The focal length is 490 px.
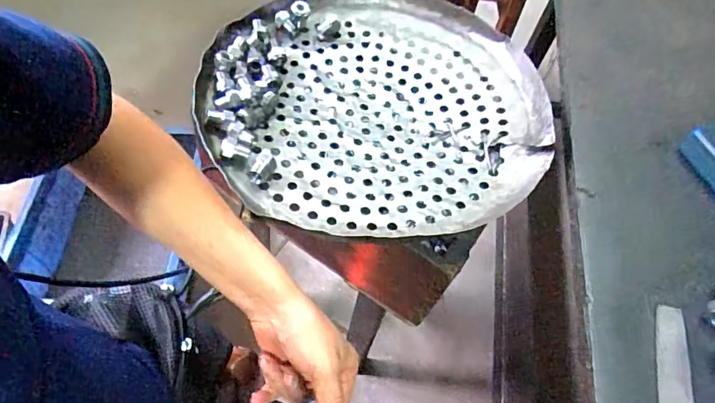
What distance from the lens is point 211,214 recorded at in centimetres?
36.8

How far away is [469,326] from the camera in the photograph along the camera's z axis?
40.99 inches

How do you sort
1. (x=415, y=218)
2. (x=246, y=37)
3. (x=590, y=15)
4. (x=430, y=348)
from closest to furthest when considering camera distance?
(x=415, y=218) → (x=246, y=37) → (x=590, y=15) → (x=430, y=348)

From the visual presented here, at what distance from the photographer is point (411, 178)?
0.540 meters

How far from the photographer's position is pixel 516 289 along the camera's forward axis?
2.651ft

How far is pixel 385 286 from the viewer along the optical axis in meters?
0.571

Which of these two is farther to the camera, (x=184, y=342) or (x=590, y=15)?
(x=590, y=15)

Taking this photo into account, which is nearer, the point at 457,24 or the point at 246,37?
the point at 246,37

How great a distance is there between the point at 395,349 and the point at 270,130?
2.028 feet

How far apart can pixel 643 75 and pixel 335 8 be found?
38.8 centimetres

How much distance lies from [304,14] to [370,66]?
0.107 meters

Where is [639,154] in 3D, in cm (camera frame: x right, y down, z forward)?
(29.3, -4.8, 52.9)

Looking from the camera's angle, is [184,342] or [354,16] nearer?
[184,342]

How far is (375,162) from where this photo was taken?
0.549m

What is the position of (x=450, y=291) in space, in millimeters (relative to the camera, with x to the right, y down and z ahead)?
(201, 196, 1063)

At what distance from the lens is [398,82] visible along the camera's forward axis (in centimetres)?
63.2

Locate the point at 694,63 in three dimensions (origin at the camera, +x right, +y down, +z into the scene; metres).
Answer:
(0.399, -0.162, 0.611)

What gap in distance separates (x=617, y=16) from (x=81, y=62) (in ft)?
2.150

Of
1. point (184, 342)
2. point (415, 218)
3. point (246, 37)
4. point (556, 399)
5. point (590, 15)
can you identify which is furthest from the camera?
point (556, 399)

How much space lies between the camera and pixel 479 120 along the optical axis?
1.944ft

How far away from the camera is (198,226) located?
1.189 feet

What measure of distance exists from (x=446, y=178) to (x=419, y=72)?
173 mm
